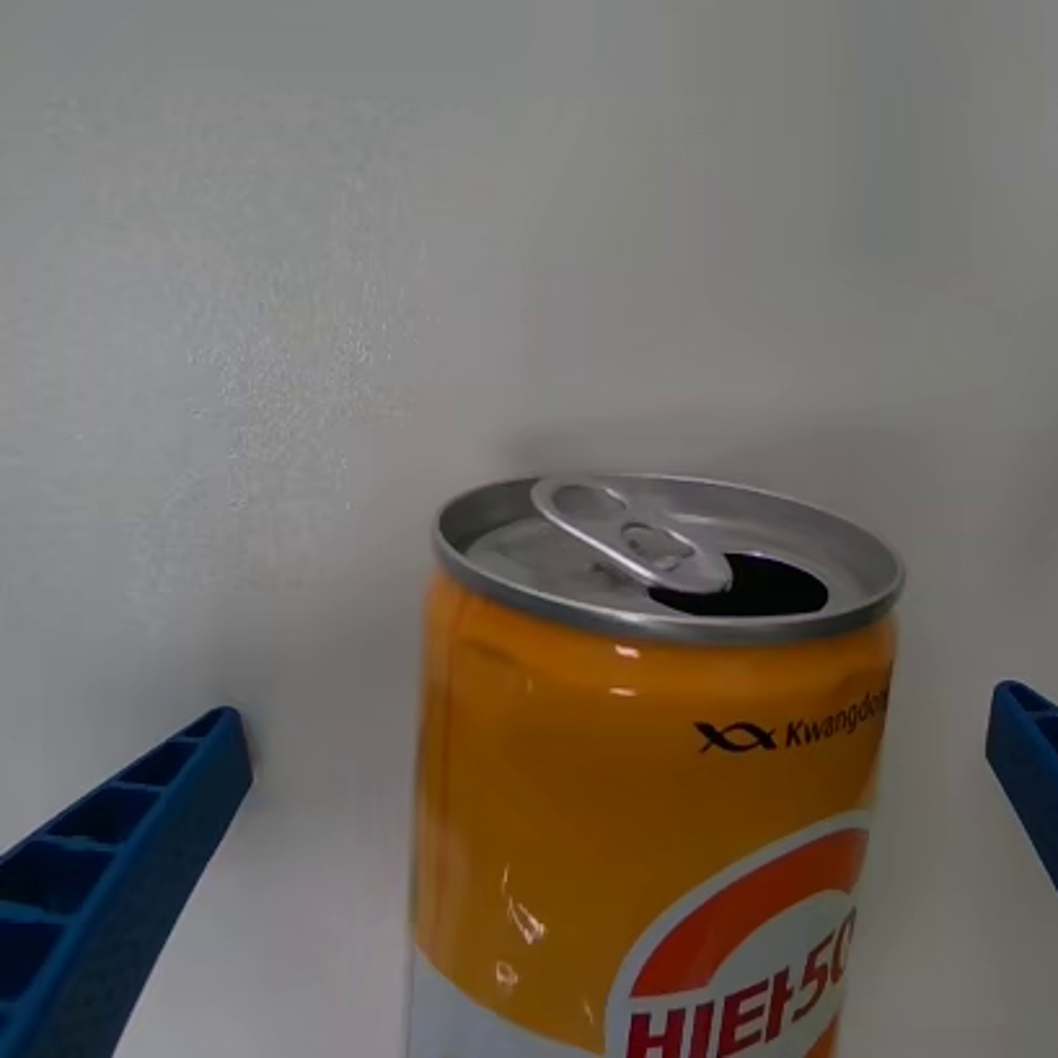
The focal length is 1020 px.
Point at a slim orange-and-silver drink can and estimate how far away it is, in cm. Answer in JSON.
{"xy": [650, 867], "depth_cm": 9.3}
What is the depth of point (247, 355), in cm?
13.0
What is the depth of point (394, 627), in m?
0.14
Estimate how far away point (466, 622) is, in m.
0.10
